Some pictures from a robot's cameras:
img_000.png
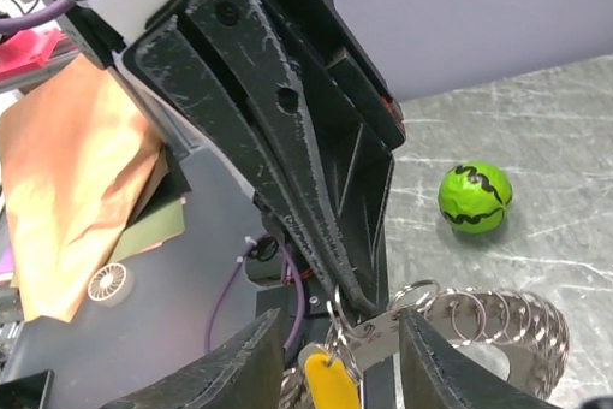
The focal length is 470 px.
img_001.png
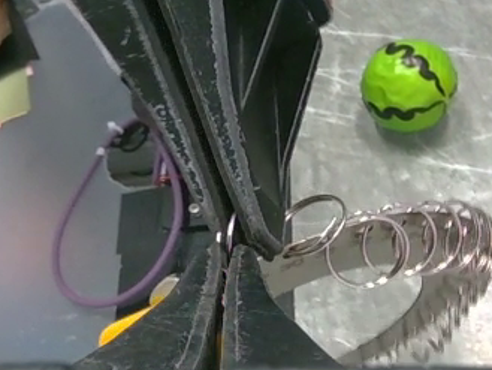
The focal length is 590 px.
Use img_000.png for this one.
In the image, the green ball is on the right.
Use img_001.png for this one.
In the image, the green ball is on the right.
